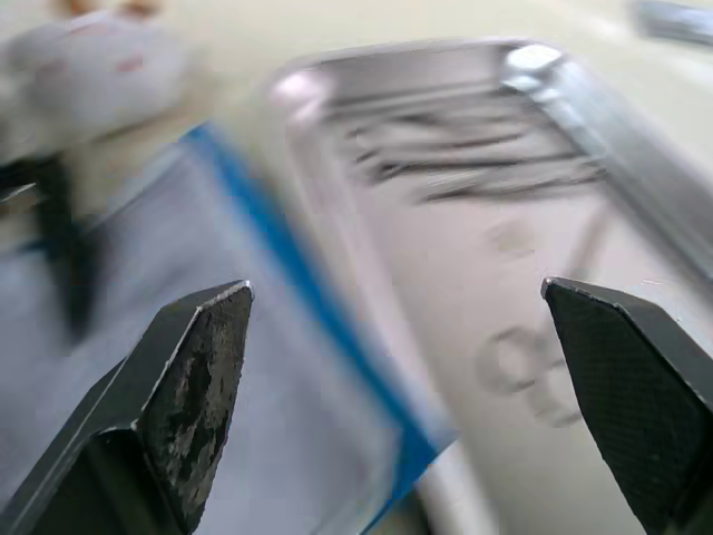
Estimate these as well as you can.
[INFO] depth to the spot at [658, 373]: 0.063 m.
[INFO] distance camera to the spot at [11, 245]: 0.195 m.
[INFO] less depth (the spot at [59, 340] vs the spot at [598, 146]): The spot at [59, 340].
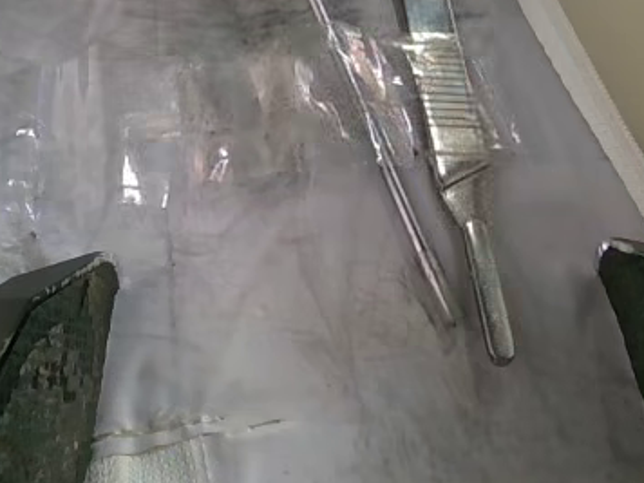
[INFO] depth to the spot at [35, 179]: 0.114 m.
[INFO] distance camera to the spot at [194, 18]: 0.140 m.
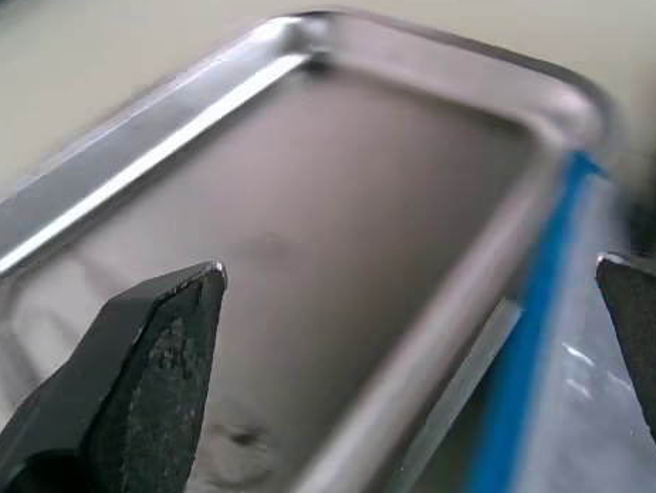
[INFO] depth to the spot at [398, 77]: 0.282 m.
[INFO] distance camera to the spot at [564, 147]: 0.231 m.
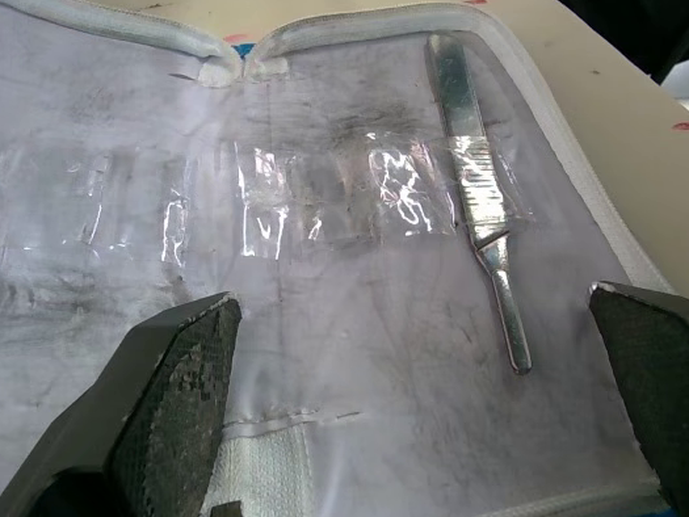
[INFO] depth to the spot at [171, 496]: 0.068 m.
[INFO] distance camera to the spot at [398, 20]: 0.157 m.
